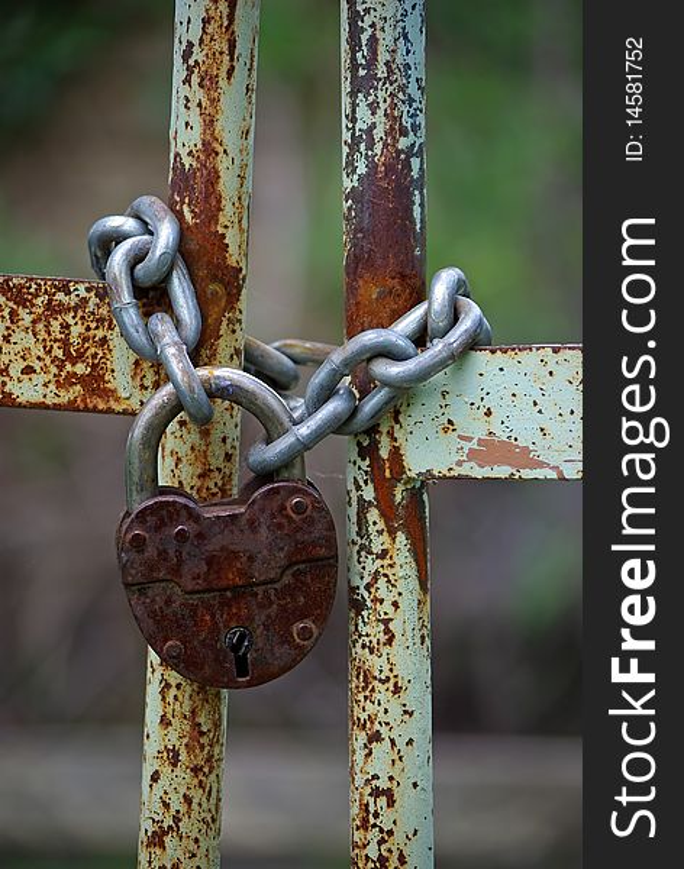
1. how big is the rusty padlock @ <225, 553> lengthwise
I'd put the rusty padlock @ <225, 553> at 13.1 centimeters.
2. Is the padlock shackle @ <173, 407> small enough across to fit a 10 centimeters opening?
yes
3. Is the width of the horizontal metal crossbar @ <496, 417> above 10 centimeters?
no
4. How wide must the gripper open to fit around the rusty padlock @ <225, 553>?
Around 8.8 centimeters, I'd say.
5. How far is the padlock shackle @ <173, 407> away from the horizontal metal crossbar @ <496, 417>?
It comes to 13.4 centimeters.
